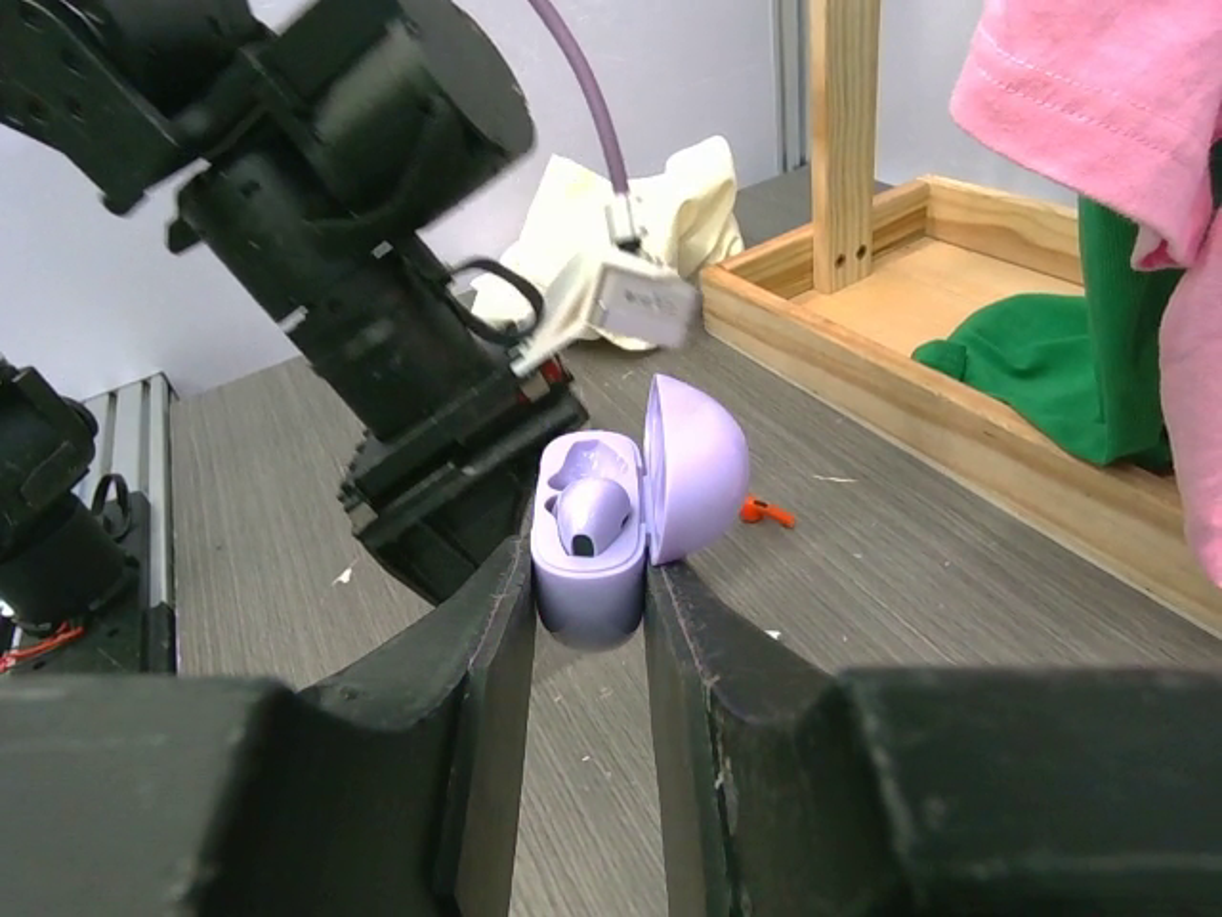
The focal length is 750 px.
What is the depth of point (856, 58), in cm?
48.9
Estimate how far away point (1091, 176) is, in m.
0.187
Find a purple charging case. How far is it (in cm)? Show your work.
Location: (684, 488)
Edges: (537, 598), (717, 401)
Span in pixels = √((717 − 537)² + (598 − 401)²) = 267 px
Actual span ≈ 4.6 cm
Depth = focal length × actual span / span in pixels = 750 × 4.6 / 267 = 12.9 cm
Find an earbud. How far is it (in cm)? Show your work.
Location: (592, 511)
Edges: (592, 478), (592, 556)
Span in pixels = 556 − 478 = 78 px
Actual span ≈ 1.4 cm
Depth = focal length × actual span / span in pixels = 750 × 1.4 / 78 = 13.5 cm
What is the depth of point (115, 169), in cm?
22.7
